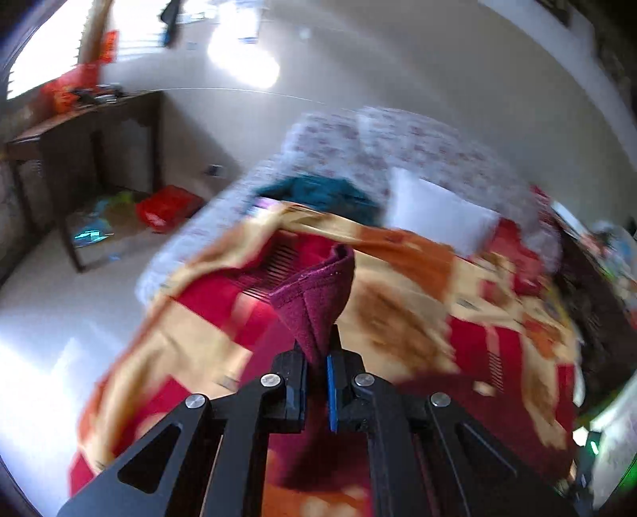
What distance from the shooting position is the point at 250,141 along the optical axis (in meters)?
1.124

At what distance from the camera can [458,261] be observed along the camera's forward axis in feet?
1.736

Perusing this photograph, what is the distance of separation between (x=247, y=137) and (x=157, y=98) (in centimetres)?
67.4

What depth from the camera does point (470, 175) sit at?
28.01 inches

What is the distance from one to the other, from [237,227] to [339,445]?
0.411m

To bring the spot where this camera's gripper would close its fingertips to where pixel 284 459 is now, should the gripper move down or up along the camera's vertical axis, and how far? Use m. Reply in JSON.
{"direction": "down", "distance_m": 0.200}

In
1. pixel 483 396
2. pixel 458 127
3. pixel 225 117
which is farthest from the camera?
pixel 225 117

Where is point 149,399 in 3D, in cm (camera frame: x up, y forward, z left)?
(-17.6, 23.4, 22.3)

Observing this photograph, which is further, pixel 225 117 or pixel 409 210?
pixel 225 117

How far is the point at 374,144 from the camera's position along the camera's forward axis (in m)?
0.745

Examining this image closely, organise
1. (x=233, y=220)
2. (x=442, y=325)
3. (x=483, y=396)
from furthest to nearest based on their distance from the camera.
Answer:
(x=233, y=220)
(x=442, y=325)
(x=483, y=396)

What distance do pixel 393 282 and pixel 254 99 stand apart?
1101 millimetres

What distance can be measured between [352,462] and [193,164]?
156.8 cm

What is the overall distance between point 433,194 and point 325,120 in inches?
17.78

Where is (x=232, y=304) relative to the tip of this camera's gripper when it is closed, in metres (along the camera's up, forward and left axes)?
(-0.021, 0.215, 0.125)

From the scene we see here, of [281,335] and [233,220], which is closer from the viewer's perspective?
[281,335]

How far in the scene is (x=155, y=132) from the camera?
1.100 meters

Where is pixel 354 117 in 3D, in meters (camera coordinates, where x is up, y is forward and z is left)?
(0.552, 0.770, -0.138)

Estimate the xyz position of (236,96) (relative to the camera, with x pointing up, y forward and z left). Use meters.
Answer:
(0.862, 0.965, 0.407)

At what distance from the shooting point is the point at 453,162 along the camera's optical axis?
71.1 cm

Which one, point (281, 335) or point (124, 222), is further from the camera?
point (124, 222)

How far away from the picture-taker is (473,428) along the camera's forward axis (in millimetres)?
49

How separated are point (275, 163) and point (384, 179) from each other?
409 millimetres

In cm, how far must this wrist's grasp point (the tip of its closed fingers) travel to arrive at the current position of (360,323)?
25.1

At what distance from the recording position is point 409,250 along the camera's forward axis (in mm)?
496

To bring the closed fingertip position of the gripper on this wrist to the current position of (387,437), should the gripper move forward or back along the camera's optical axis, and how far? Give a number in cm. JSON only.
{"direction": "back", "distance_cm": 7.8}

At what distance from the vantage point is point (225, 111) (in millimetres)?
1022
